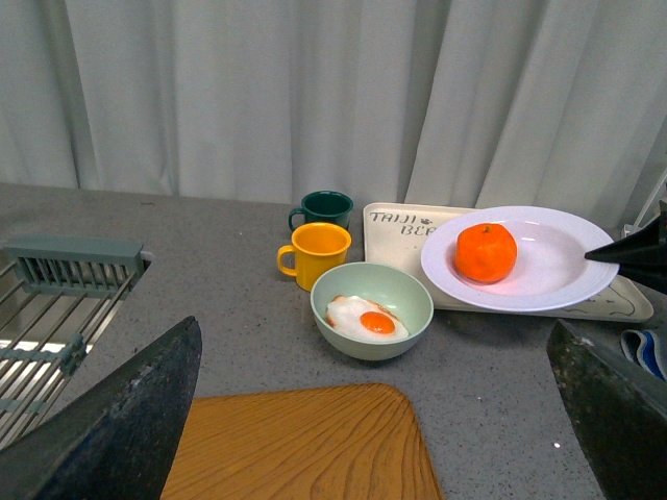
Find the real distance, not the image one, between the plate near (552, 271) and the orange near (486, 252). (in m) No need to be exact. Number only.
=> 0.08
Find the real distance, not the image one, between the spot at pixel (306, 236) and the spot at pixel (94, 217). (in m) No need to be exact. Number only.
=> 0.39
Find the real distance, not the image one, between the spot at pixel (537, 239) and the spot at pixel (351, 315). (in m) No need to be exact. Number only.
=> 0.25
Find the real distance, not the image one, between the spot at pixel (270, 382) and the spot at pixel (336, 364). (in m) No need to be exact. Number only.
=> 0.07
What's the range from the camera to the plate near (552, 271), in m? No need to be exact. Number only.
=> 0.47
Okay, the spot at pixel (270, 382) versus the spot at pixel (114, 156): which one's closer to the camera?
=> spot at pixel (270, 382)
